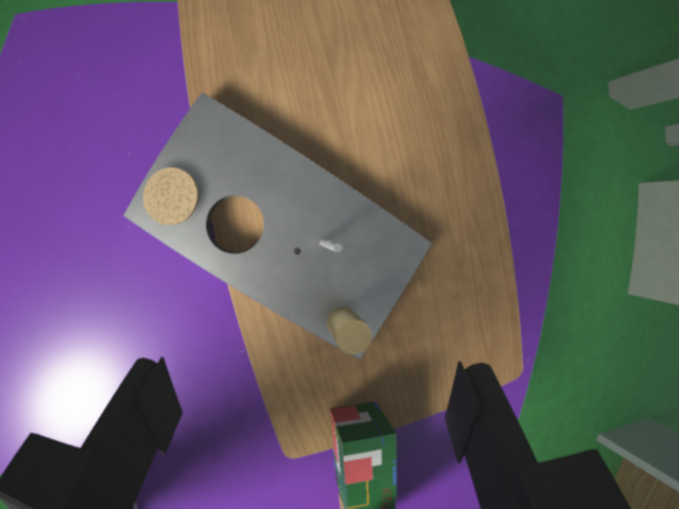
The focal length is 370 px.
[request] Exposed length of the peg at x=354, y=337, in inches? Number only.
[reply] 1.6
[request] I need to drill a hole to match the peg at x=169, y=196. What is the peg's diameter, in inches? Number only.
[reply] 1.6
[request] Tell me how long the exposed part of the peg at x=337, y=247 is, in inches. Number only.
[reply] 2.4
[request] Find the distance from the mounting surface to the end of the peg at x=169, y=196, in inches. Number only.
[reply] 0.3
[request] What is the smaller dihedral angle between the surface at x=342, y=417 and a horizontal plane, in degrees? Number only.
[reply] 90
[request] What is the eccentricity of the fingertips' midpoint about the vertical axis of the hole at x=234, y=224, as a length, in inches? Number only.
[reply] 2.3
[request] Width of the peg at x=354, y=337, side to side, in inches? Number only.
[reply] 1.0
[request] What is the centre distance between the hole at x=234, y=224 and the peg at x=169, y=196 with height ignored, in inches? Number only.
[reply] 2.0
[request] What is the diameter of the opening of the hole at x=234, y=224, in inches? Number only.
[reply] 1.7
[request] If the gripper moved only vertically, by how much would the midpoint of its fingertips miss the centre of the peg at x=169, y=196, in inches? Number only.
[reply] 4.2
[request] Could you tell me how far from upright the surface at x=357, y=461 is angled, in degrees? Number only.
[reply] 90
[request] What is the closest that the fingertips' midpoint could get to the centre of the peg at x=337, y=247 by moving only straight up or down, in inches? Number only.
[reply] 1.7
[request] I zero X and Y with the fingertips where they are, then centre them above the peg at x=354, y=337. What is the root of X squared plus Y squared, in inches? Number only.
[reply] 2.1
